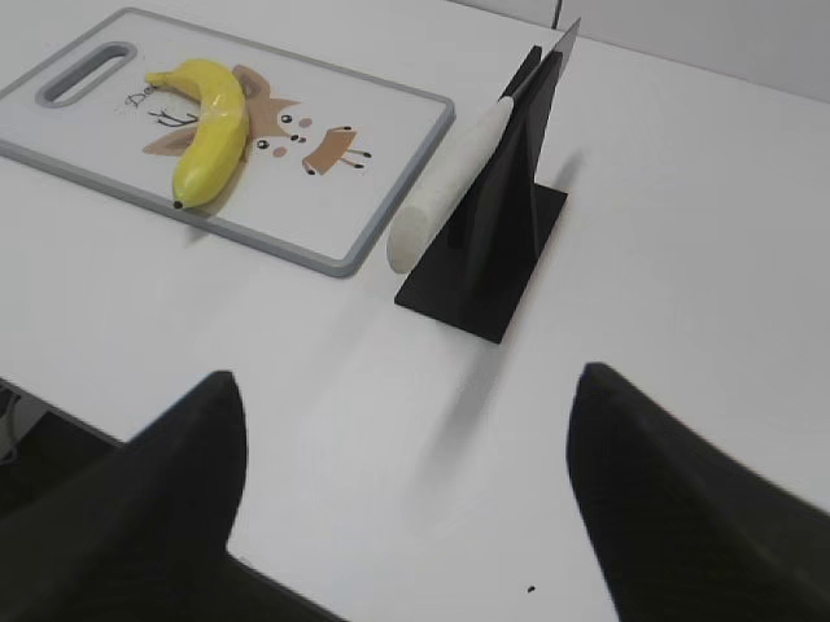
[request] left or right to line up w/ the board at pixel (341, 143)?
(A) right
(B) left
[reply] B
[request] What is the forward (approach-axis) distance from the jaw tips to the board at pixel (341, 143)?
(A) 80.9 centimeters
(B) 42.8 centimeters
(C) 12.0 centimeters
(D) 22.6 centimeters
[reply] B
